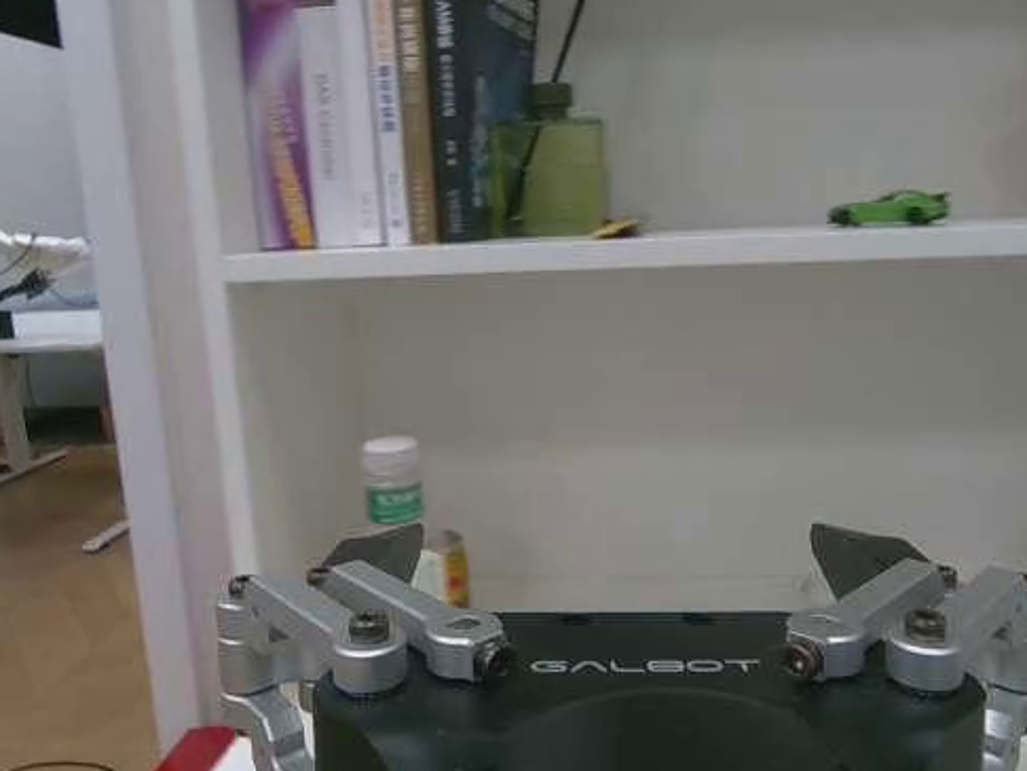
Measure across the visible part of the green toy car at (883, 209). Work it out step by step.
True span ~ 7.8 cm
Endpoints: (833, 209), (949, 209)
Span in the image = 949 - 833 = 116 px
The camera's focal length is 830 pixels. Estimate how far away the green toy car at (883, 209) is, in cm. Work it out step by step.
Depth = focal length * true span / span in the image = 830 * 7.8 / 116 = 55.8 cm
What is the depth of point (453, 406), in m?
0.814
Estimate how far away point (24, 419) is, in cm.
373.5
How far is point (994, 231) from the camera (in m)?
0.519
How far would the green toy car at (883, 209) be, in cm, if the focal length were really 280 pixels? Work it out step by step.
Depth = focal length * true span / span in the image = 280 * 7.8 / 116 = 18.8 cm
